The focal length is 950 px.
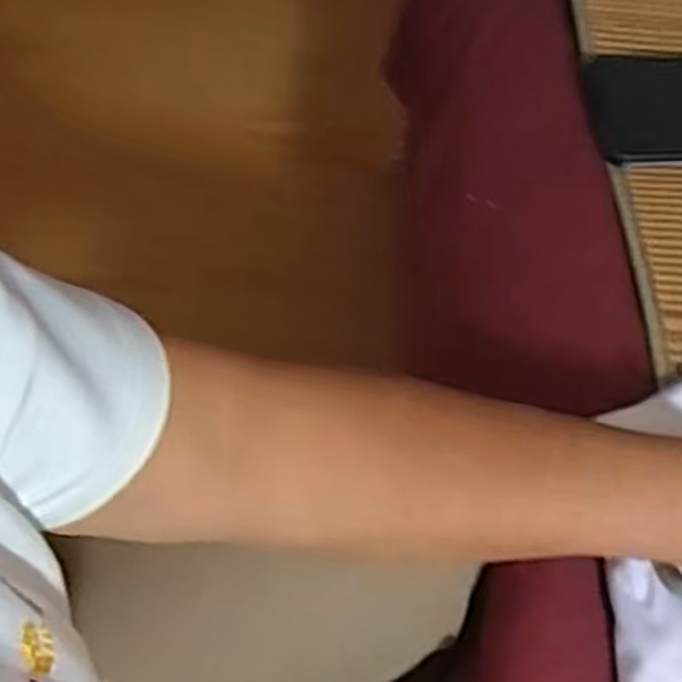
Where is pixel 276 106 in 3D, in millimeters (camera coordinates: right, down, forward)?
(-82, -300, 1212)

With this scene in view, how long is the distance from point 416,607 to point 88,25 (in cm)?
108.6

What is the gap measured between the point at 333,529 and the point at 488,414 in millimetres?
80

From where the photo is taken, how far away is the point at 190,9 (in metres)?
1.306

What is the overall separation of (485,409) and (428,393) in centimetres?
2.5

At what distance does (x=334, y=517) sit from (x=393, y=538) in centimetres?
2.6

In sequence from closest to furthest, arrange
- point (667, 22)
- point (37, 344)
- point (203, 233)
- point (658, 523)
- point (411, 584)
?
1. point (37, 344)
2. point (658, 523)
3. point (411, 584)
4. point (667, 22)
5. point (203, 233)

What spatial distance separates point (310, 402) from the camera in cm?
39.2

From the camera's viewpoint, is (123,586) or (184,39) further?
(184,39)

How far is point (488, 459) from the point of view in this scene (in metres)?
0.387

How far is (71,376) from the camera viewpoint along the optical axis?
319 mm

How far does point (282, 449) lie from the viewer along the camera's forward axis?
38.7cm

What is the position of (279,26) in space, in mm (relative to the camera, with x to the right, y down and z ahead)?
(-82, -423, 1275)

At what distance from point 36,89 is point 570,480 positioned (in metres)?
1.123

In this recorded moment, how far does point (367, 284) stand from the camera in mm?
1113

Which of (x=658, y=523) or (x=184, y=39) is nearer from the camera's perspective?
(x=658, y=523)

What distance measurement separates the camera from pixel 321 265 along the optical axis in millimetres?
1138

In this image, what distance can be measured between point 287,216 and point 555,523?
2.699 feet

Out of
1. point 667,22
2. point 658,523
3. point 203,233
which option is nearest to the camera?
point 658,523

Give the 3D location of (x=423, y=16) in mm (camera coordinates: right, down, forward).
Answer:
(64, -250, 726)

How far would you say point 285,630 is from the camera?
478mm

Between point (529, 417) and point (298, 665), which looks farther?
point (298, 665)

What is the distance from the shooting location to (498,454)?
0.387 metres
